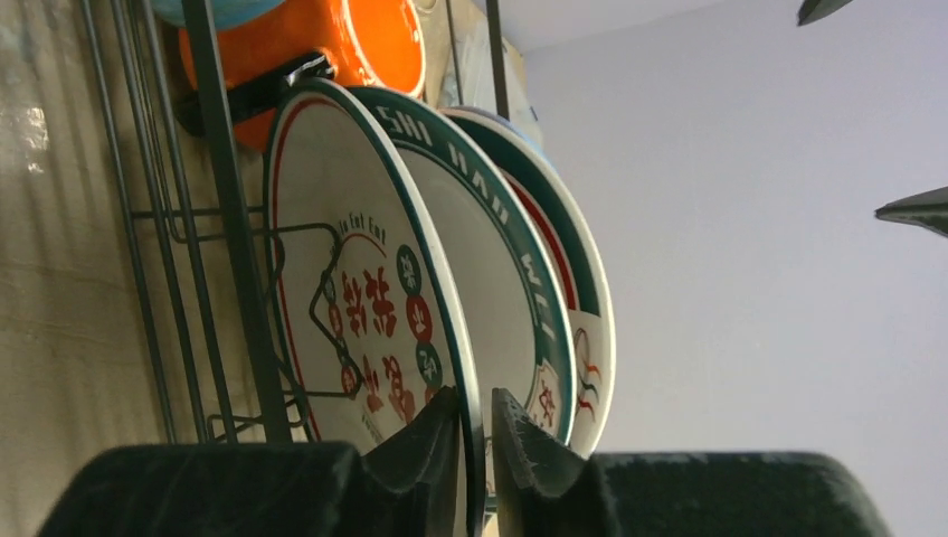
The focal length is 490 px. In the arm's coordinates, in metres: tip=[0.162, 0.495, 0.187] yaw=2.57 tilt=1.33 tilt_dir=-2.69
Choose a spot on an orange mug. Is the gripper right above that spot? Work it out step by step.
Orange mug: pixel (363, 33)
Where the gripper would land: (130, 395)
Gap right in the image ≈ 0.010 m
Gap up in the image ≈ 0.157 m
Image right, in the arm's axes = (cos(yaw), sin(yaw)) = (cos(2.57), sin(2.57)) = (-0.841, 0.541)
Image up, in the arm's axes = (-sin(yaw), cos(yaw)) = (-0.541, -0.841)
Move = gap right · image right + gap up · image up = 0.010 · (-0.841, 0.541) + 0.157 · (-0.541, -0.841) = (-0.093, -0.127) m
Goal = tip + move = (0.162, 0.495) + (-0.093, -0.127) = (0.069, 0.368) m
Length of the move = √((-0.093)² + (-0.127)²) = 0.157 m
Lined up (within 0.02 m)? 0.157 ≥ 0.02, so no
